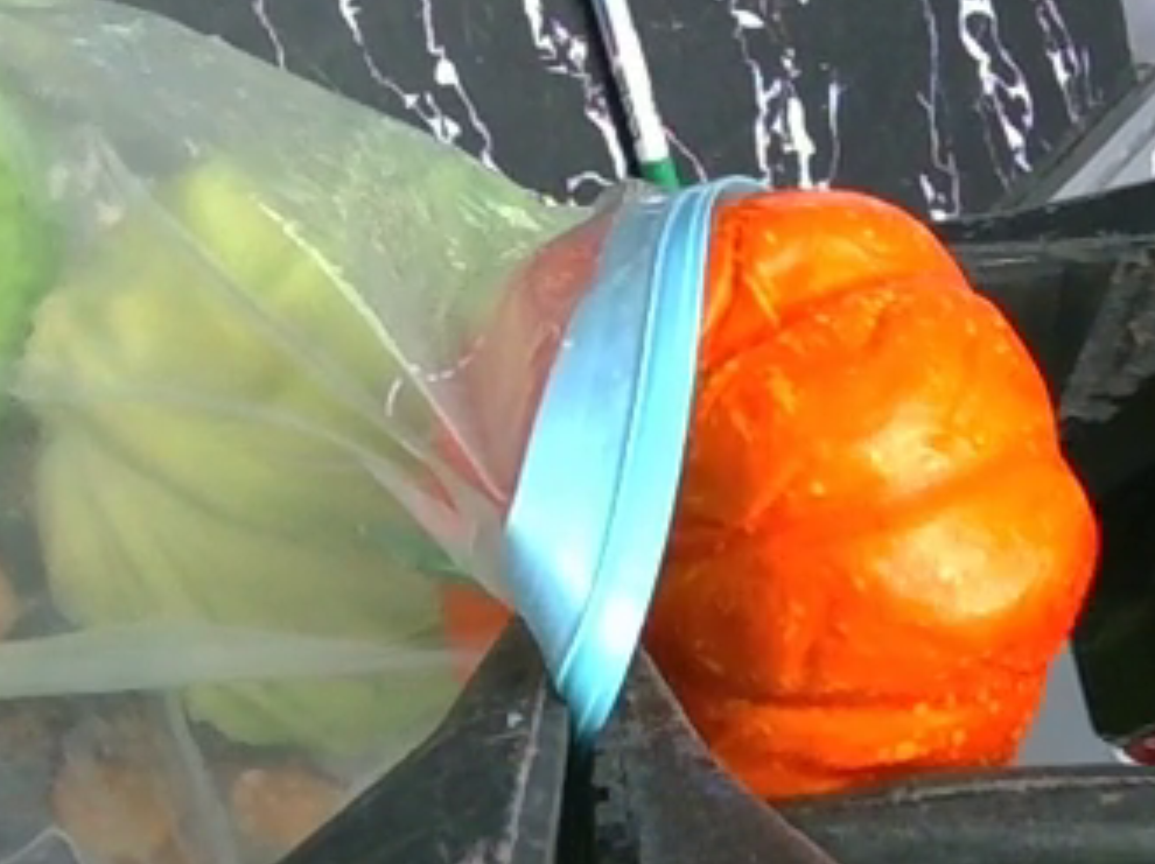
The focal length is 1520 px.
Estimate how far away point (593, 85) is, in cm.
47.3
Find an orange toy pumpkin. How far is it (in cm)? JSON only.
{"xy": [880, 536], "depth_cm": 14.3}
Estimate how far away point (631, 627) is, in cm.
12.3
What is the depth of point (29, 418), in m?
0.181
